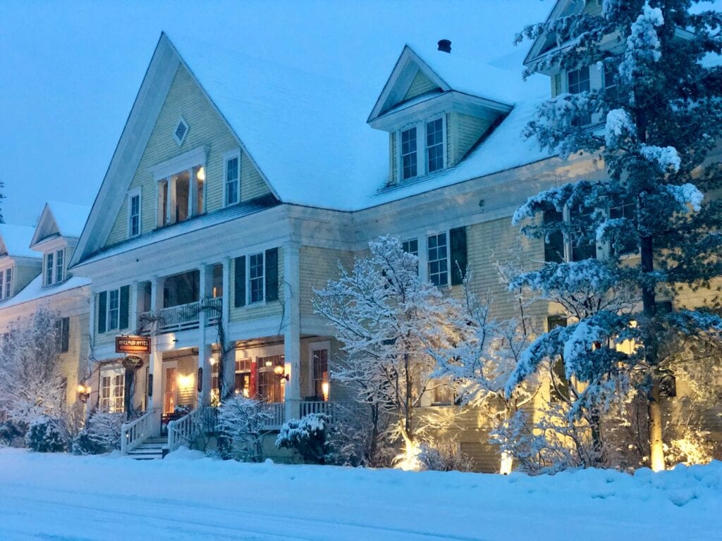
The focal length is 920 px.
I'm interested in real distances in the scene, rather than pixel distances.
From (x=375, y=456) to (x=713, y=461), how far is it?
9.72 m

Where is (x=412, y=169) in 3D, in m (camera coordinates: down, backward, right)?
(-2.77, -25.30, 1.40)

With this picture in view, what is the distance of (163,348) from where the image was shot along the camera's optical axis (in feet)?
98.8

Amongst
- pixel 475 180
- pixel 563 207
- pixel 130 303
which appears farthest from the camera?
pixel 130 303

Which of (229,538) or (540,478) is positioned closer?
(229,538)

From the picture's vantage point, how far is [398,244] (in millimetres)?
20422

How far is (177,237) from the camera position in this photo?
28.2 metres

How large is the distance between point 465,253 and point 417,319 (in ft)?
12.2

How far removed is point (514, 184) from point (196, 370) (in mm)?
16165

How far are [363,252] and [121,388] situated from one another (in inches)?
529

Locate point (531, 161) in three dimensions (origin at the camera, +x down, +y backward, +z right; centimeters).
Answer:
(-243, -2058, 379)

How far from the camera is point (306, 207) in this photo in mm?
24781

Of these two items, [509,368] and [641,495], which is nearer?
[641,495]

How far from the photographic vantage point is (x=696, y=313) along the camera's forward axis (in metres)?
14.7

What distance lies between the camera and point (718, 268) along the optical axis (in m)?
14.7

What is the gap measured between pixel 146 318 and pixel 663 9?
20336mm

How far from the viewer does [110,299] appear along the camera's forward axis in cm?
3334

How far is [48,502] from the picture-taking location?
1537cm

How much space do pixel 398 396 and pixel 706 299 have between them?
6.89 m

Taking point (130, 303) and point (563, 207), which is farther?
point (130, 303)

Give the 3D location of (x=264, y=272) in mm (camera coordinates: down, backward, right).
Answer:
(50, -26234, -2753)

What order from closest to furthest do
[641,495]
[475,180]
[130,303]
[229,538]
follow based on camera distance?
[229,538] < [641,495] < [475,180] < [130,303]

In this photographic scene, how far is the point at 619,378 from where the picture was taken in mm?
14875
